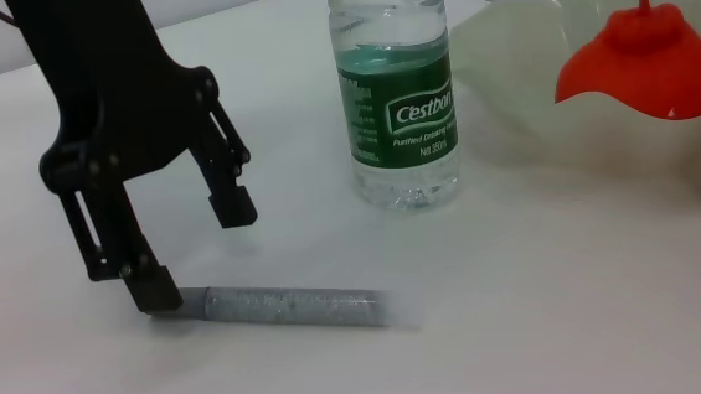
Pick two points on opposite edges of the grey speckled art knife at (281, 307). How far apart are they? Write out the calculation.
Actual span ≈ 1.6 cm
Opposite edges: (281, 323), (282, 288)
Span in pixels = √((282 - 281)² + (323 - 288)²) = 35 px
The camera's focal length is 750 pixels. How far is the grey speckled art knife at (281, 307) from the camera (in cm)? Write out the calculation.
Distance from the camera = focal length × actual span / span in pixels = 750 × 1.6 / 35 = 34.3 cm
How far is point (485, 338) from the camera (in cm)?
31.4
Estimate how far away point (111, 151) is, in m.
0.294
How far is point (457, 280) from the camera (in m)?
0.353
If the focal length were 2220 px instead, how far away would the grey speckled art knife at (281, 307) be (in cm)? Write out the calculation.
Distance from the camera = focal length × actual span / span in pixels = 2220 × 1.6 / 35 = 101.5 cm
